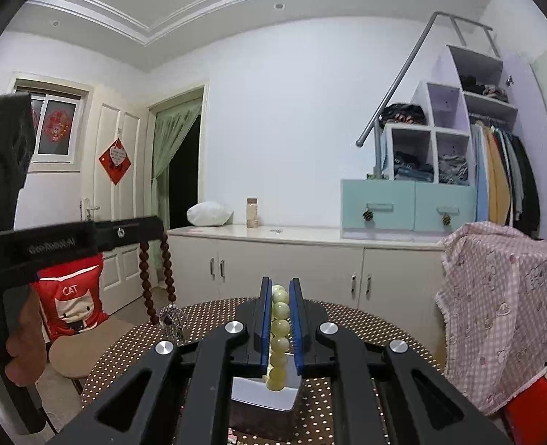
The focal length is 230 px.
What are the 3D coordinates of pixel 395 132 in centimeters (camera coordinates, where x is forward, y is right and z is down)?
(99.7, 63.2, -47.4)

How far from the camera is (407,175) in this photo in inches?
37.25

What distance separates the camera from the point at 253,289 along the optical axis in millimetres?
1146

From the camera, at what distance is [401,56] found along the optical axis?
111.2 centimetres

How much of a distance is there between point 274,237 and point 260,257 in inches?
4.90

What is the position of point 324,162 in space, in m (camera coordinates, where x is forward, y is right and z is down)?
(1.411, 0.330, -0.388)

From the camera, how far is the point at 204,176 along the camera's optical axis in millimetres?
1758

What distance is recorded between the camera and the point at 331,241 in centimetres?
99.7

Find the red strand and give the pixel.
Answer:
(146,282)

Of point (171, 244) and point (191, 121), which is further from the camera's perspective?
point (191, 121)

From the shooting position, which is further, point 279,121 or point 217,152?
point 217,152

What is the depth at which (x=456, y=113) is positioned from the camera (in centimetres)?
88.9

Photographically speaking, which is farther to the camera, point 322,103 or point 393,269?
point 322,103

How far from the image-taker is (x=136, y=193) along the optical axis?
1957 millimetres

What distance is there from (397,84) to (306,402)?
4.419 ft

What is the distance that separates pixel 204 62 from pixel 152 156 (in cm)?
112.9

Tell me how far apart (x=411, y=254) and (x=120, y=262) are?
87.07 inches

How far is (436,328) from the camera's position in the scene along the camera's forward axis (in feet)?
2.71
